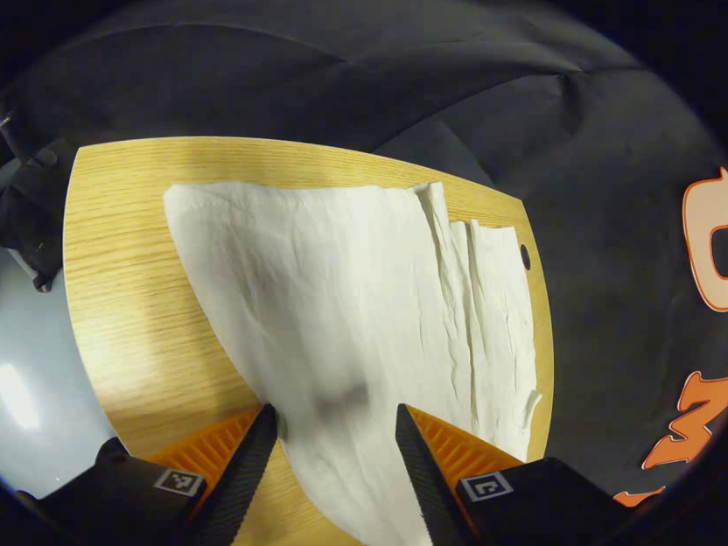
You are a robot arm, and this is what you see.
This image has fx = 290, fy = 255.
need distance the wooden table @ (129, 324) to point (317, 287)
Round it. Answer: Roughly 12 centimeters.
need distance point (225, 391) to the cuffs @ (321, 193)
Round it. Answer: Roughly 17 centimeters.
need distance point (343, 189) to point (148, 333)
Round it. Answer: Roughly 18 centimeters.
